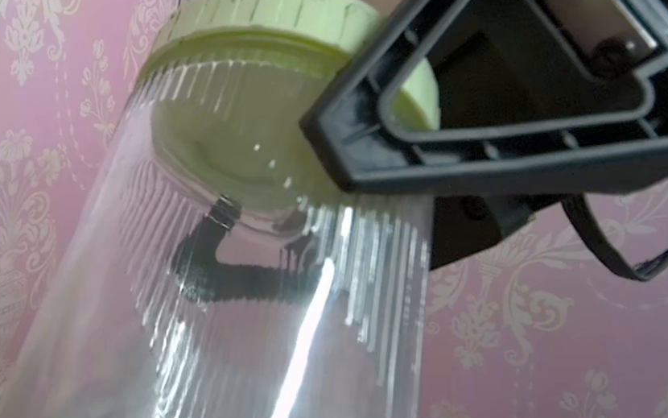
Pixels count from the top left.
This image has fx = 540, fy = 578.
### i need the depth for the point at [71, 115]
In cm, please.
62.7cm

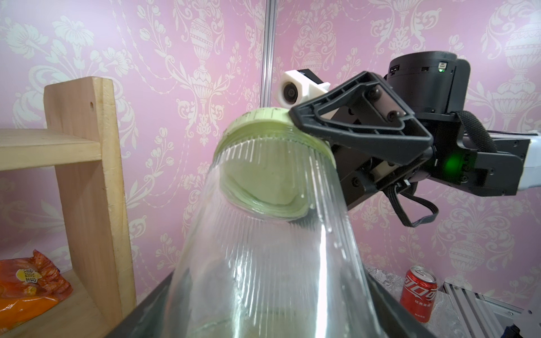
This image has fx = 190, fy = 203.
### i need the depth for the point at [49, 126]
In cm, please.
25.2cm

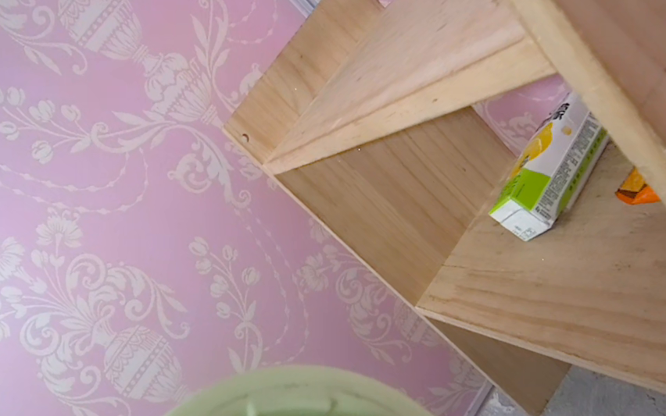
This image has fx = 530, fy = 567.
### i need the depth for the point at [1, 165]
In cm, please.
58.3cm

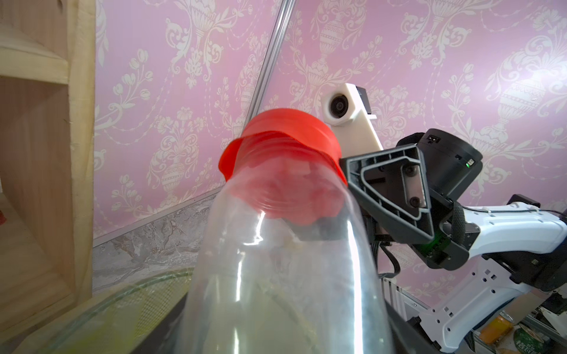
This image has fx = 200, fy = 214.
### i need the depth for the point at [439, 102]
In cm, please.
60.6cm

